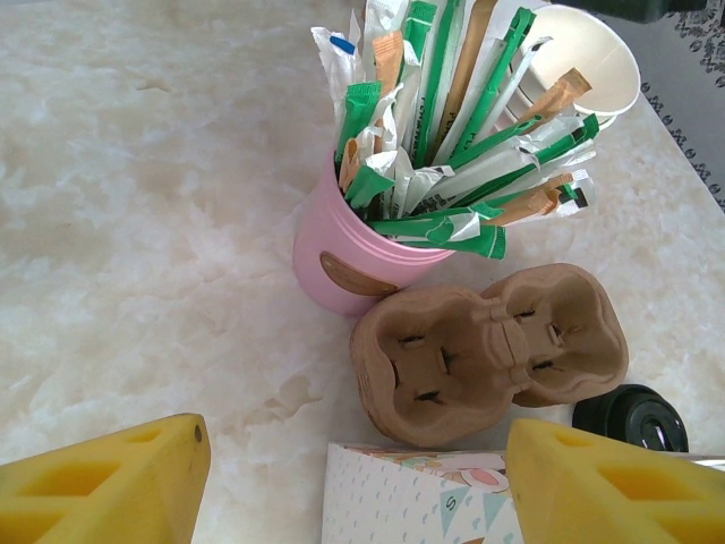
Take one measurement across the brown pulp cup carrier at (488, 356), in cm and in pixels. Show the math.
Physical size ≈ 8.9 cm
Endpoints: (469, 289), (505, 411)
Apparent size = sqrt((505 - 469)^2 + (411 - 289)^2) = 127 px
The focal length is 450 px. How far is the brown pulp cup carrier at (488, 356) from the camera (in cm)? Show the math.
Distance = focal length * physical size / apparent size = 450 * 8.9 / 127 = 31.5 cm
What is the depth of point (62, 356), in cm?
32.2
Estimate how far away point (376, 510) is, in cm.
20.3
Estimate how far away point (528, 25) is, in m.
0.22
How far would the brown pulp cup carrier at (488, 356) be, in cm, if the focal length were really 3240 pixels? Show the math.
Distance = focal length * physical size / apparent size = 3240 * 8.9 / 127 = 227.1 cm
